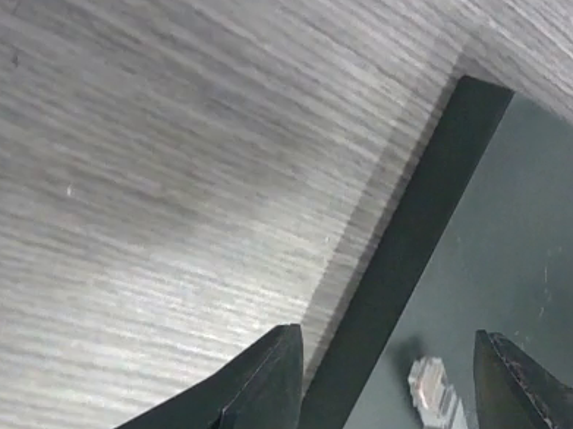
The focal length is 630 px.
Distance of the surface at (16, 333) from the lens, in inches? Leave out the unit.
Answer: 6.6
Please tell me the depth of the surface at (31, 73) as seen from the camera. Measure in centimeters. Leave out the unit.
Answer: 15.0
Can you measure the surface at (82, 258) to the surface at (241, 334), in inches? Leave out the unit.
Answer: 2.0
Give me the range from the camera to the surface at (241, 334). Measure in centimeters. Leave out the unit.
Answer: 19.1
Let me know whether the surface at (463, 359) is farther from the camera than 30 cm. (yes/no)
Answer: no
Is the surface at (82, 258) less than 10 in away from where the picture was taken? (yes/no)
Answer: yes
